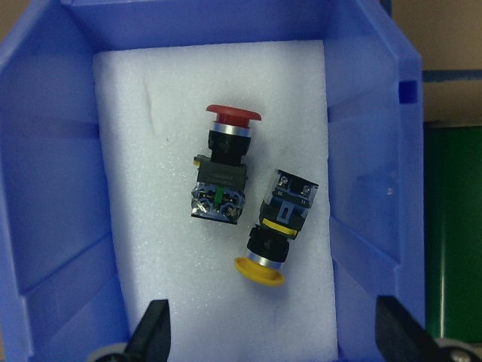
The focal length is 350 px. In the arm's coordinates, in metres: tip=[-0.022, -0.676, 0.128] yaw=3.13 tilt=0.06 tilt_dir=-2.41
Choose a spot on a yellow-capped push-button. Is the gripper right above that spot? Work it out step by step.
Yellow-capped push-button: at (276, 227)
Going straight down, the gripper lands at: (256, 256)
Gap right in the picture ≈ 0.014 m
Gap up in the picture ≈ 0.021 m
Picture right, in the arm's axes = (cos(yaw), sin(yaw)) = (cos(3.13), sin(3.13)) = (-1.000, 0.012)
Picture up, in the arm's axes = (-sin(yaw), cos(yaw)) = (-0.012, -1.000)
Move = gap right × picture right + gap up × picture up = 0.014 × (-1.000, 0.012) + 0.021 × (-0.012, -1.000) = (-0.014, -0.021) m
Target = tip + move = (-0.022, -0.676) + (-0.014, -0.021) = (-0.036, -0.697) m
Distance to move = √((-0.014)² + (-0.021)²) = 0.025 m
Lined up (within 0.02 m)? 0.025 ≥ 0.02, so no
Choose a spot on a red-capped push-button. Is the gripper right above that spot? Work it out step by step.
Red-capped push-button: at (222, 170)
Going straight down, the gripper lands at: (256, 256)
Gap right in the picture ≈ -0.023 m
Gap up in the picture ≈ 0.061 m
Picture right, in the arm's axes = (cos(yaw), sin(yaw)) = (cos(3.13), sin(3.13)) = (-1.000, 0.012)
Picture up, in the arm's axes = (-sin(yaw), cos(yaw)) = (-0.012, -1.000)
Move = gap right × picture right + gap up × picture up = -0.023 × (-1.000, 0.012) + 0.061 × (-0.012, -1.000) = (0.022, -0.061) m
Target = tip + move = (-0.022, -0.676) + (0.022, -0.061) = (0.000, -0.737) m
Distance to move = √(0.022² + (-0.061)²) = 0.065 m
Lined up (within 0.02 m)? 0.065 ≥ 0.02, so no
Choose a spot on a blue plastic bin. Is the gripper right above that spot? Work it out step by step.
Blue plastic bin: at (52, 188)
Going straight down, the gripper lands at: (256, 256)
Gap right in the picture ≈ -0.118 m
Gap up in the picture ≈ 0.054 m
Picture right, in the arm's axes = (cos(yaw), sin(yaw)) = (cos(3.13), sin(3.13)) = (-1.000, 0.012)
Picture up, in the arm's axes = (-sin(yaw), cos(yaw)) = (-0.012, -1.000)
Move = gap right × picture right + gap up × picture up = -0.118 × (-1.000, 0.012) + 0.054 × (-0.012, -1.000) = (0.117, -0.055) m
Target = tip + move = (-0.022, -0.676) + (0.117, -0.055) = (0.095, -0.731) m
Distance to move = √(0.117² + (-0.055)²) = 0.129 m
Lined up (within 0.02 m)? 0.129 ≥ 0.02, so no
